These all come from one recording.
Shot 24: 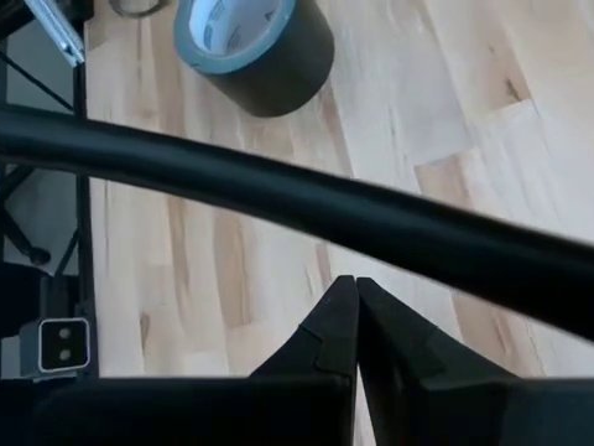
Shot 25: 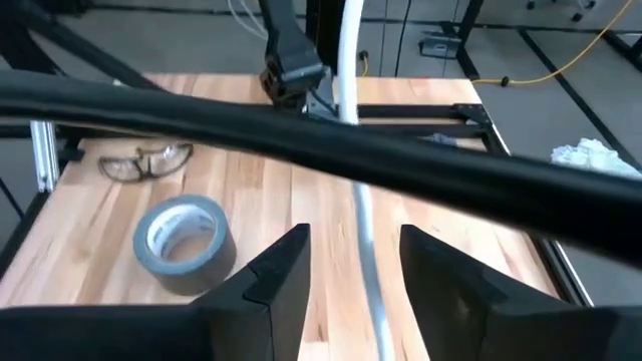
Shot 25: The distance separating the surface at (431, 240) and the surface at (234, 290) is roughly 0.055 m.
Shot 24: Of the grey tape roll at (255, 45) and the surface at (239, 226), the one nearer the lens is the grey tape roll at (255, 45).
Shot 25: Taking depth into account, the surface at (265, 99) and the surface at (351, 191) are 0.263 m apart.
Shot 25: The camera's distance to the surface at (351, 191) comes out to 0.537 m.
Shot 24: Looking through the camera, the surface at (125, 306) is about 0.374 m away.
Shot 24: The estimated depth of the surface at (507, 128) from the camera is 0.262 m.
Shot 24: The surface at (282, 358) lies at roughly 0.063 m from the camera.
